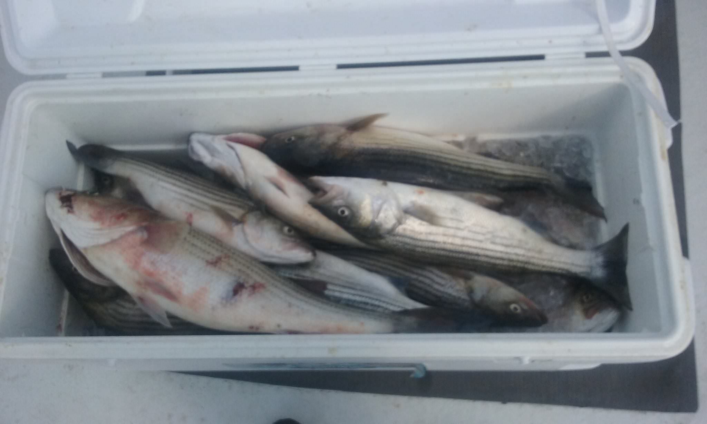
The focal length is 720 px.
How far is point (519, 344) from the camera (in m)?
0.917
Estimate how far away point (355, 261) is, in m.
1.093
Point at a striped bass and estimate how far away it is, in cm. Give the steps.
Location: (203, 273)
Edges: (48, 214), (449, 324)
Span in pixels = √((449 − 48)² + (324 − 214)²) = 416 px
Physical span ≈ 59.0 cm
Distance from the camera = focal length × physical span ÷ span in pixels = 720 × 59.0 ÷ 416 = 102.1 cm
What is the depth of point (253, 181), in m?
1.116
